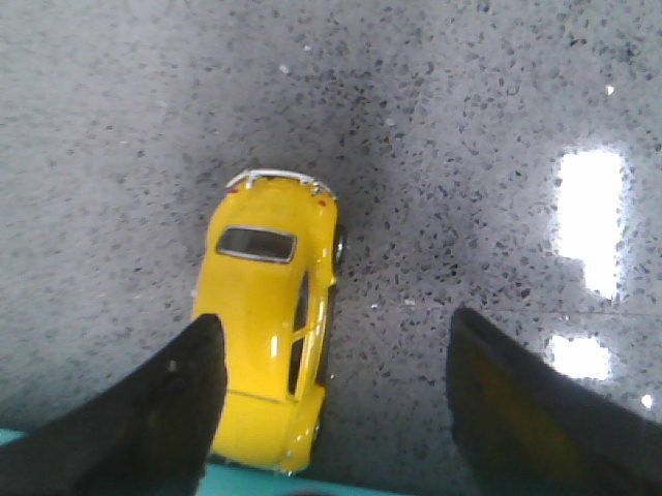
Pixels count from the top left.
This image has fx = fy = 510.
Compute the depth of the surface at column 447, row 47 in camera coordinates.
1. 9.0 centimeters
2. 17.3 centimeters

2. 17.3 centimeters

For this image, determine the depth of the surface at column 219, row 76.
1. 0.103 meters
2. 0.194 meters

2. 0.194 meters

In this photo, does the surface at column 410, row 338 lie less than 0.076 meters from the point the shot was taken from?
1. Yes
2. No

2. No

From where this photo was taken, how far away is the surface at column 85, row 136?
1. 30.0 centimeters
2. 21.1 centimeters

2. 21.1 centimeters

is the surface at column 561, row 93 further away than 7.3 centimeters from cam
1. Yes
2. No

1. Yes

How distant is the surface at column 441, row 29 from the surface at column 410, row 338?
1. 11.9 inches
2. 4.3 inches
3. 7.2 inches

2. 4.3 inches

